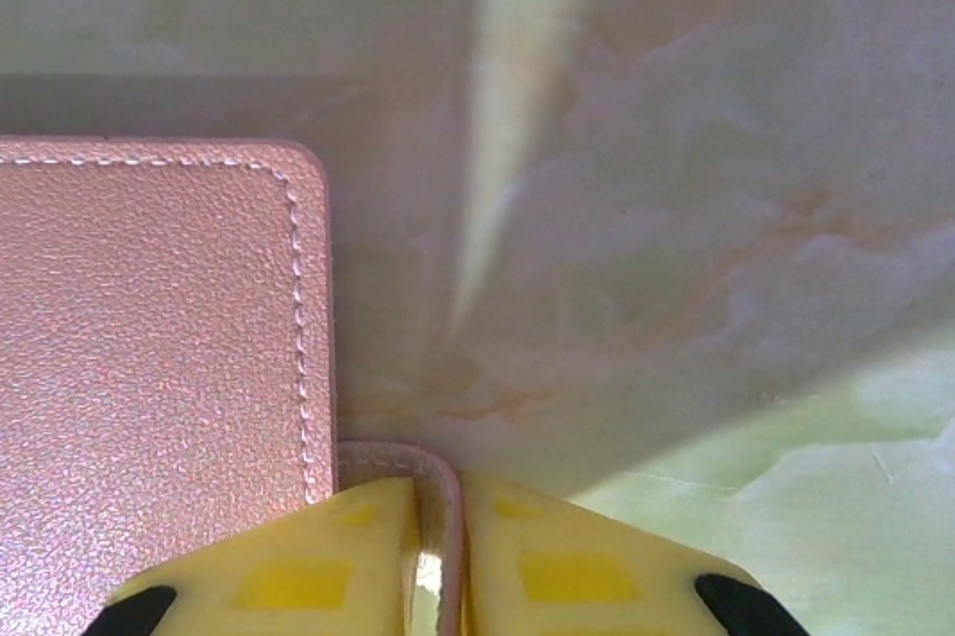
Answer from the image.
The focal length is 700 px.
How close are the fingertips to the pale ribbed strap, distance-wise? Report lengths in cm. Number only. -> 1.1
